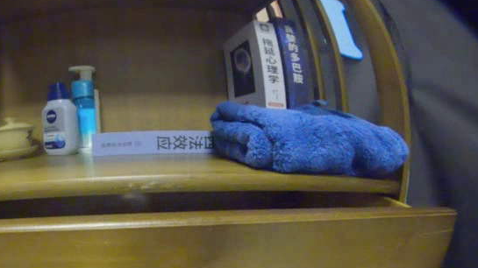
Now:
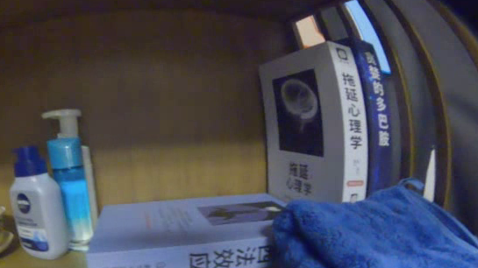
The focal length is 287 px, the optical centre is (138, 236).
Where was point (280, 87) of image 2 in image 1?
[233, 55]
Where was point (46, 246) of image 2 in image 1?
[63, 144]
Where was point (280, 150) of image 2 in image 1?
[235, 97]
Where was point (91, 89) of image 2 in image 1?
[103, 56]
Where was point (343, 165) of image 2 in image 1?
[264, 93]
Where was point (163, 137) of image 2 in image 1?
[151, 89]
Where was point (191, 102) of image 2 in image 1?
[172, 67]
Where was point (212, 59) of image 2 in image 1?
[189, 39]
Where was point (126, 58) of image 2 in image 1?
[129, 37]
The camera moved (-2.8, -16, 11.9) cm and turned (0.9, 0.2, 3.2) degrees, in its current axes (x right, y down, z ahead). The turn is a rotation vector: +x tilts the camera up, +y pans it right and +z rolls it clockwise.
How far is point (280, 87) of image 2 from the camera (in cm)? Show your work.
In image 1: (233, 55)
Lens distortion: too large to triangulate
Estimated depth ~ 27.6 cm
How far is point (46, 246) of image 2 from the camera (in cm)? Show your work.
In image 1: (63, 144)
Lens distortion: too large to triangulate
Estimated depth ~ 29.5 cm
